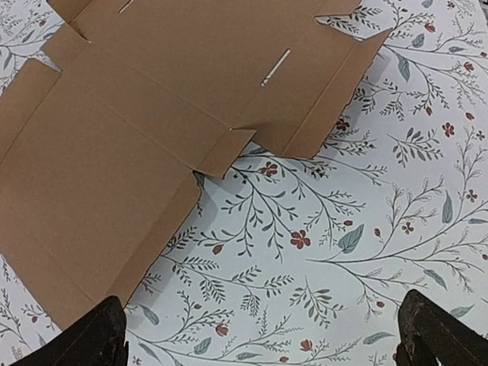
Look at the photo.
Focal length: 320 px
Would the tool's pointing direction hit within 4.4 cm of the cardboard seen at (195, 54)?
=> nope
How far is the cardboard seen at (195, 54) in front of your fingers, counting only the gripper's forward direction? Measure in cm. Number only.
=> 32.8
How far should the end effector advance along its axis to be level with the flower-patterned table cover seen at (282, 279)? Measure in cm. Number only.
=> 14.5
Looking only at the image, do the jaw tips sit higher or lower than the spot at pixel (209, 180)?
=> lower
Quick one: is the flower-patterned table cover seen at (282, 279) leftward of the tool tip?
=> nope
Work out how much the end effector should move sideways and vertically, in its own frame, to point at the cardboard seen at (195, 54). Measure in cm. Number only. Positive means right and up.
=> (-7.7, 3.7)
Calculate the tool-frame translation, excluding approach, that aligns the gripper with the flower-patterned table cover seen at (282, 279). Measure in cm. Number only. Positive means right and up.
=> (2.2, -14.2)
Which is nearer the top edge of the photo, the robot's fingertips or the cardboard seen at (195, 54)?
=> the cardboard seen at (195, 54)
